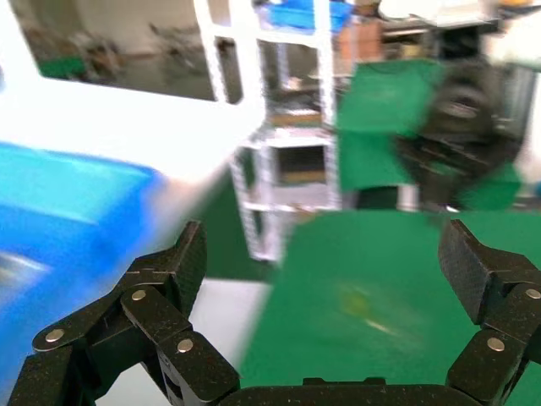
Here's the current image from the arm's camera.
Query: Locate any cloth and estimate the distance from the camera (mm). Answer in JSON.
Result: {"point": [410, 338], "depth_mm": 533}
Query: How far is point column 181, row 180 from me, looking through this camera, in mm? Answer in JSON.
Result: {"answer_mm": 462}
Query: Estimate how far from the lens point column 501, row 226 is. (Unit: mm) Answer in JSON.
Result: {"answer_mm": 721}
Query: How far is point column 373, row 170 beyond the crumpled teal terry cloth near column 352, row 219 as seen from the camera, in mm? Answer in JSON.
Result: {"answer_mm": null}
